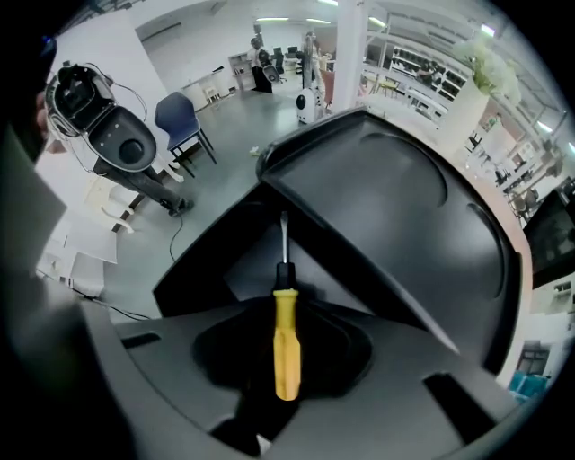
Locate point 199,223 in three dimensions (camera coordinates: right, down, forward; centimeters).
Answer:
(-83.3, -7.9, 113.2)

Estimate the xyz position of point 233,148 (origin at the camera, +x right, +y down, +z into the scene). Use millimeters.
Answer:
(-703, -1041, 1475)

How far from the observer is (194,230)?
1.112 meters

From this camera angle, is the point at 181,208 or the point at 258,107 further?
the point at 258,107

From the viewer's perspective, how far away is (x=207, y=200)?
3.973 feet

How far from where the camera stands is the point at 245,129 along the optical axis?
1.619 meters

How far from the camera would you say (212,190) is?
4.110ft

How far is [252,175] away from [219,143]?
97.2cm

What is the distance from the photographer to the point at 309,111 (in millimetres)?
1253

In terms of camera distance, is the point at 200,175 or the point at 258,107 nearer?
the point at 200,175

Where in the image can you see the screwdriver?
[287,329]

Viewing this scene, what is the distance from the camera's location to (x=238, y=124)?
1726 millimetres

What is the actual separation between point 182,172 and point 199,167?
0.897 ft

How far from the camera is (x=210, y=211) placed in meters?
1.161

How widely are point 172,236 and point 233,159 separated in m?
1.058

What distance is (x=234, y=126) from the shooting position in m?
1.724

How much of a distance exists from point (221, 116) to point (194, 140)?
1.030m
